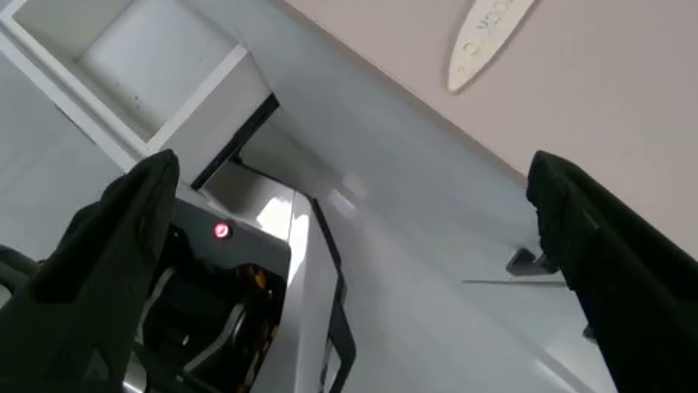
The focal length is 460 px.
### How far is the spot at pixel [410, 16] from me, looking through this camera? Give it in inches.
10.1 inches

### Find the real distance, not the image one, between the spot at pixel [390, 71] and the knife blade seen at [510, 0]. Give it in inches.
2.9 inches

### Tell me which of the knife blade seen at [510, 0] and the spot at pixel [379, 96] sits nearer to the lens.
the knife blade seen at [510, 0]

